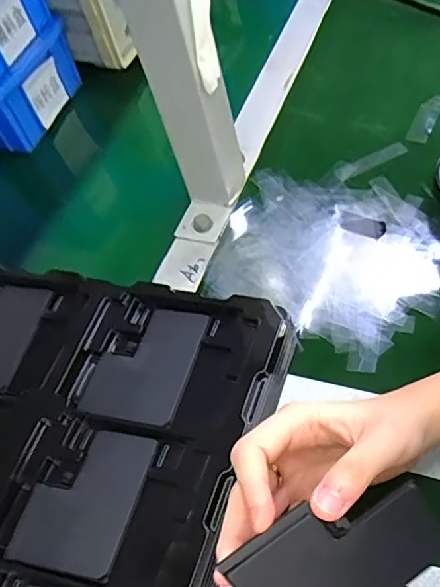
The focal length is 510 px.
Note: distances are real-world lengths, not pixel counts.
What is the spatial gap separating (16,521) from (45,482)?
0.091 feet

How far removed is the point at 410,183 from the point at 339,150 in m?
0.094

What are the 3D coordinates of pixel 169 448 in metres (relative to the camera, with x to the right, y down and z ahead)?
(-0.033, 0.099, 0.318)

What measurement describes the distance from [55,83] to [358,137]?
0.328 metres

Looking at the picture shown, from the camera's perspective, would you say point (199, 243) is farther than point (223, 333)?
Yes

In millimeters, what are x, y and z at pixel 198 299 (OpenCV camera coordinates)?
(-14, 9, 386)

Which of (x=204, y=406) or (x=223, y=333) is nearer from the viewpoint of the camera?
(x=204, y=406)

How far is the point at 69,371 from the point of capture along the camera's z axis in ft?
1.228

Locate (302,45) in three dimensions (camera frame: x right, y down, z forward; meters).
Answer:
(0.100, -0.264, 0.664)

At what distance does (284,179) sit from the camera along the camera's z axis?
1.681 feet

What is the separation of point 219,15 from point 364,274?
61.0cm

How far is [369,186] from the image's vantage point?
0.484 meters

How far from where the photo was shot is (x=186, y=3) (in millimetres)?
397

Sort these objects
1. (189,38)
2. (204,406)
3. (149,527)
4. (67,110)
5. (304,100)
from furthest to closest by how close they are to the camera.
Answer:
(67,110) > (304,100) > (189,38) > (204,406) > (149,527)

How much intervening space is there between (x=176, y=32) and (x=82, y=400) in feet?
0.816

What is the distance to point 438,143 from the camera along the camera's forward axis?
49.8cm

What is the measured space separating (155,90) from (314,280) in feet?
0.584

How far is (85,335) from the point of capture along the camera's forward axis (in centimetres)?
39.1

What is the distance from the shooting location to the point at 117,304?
0.402 meters

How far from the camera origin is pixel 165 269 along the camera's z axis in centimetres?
46.9

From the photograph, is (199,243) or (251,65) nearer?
(199,243)

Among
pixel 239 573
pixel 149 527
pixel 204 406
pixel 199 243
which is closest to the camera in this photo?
pixel 239 573

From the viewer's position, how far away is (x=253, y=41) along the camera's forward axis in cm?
87.9
